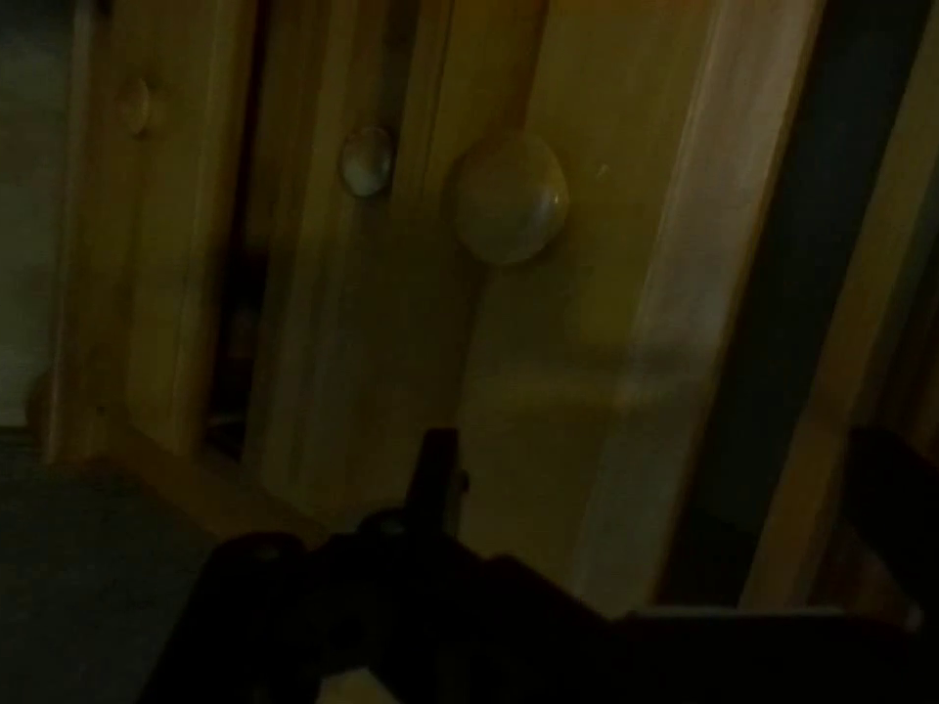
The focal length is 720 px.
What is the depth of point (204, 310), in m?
0.584
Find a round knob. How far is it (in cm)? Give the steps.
Position in the image: (506, 203)
Endpoints: (482, 140), (531, 257)
Size in pixels = √((531 - 482)² + (257 - 140)²) = 127 px
Actual size ≈ 4.6 cm
Distance from the camera = focal length · actual size / size in pixels = 720 · 4.6 / 127 = 26.1 cm
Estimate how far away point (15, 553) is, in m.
0.817
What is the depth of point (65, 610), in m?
0.878
